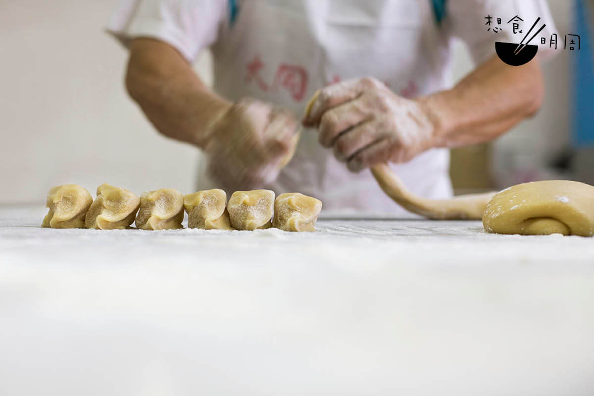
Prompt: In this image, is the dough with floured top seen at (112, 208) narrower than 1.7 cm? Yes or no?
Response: no

